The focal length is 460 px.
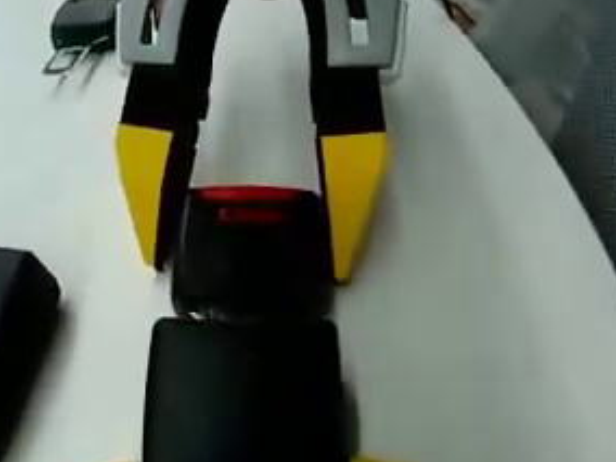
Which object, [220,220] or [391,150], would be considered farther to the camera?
[391,150]

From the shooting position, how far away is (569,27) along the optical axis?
222mm

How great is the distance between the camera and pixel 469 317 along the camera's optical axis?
158mm

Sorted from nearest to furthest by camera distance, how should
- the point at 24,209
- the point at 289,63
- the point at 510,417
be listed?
the point at 510,417, the point at 24,209, the point at 289,63

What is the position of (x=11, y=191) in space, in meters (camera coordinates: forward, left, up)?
(0.174, 0.131, 0.018)

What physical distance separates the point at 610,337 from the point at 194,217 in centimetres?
17.1

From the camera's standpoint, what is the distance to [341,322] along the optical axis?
0.502 ft

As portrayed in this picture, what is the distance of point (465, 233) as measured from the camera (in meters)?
0.182

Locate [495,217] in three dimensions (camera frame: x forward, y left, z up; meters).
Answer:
(0.189, -0.082, 0.006)

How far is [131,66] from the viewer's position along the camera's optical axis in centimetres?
14.3

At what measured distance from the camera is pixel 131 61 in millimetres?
142

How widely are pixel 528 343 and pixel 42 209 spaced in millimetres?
201

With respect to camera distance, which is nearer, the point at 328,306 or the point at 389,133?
the point at 328,306

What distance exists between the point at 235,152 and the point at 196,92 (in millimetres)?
49

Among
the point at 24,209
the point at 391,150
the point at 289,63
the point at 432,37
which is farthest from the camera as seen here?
the point at 432,37

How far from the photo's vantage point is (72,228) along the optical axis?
0.165 m

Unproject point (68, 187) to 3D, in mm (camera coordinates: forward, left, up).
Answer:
(178, 103, 19)

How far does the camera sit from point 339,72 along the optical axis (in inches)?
5.53

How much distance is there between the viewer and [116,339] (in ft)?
0.458

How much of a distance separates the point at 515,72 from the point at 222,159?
8.00 inches

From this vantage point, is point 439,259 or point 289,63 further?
point 289,63

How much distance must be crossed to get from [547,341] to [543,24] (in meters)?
0.198
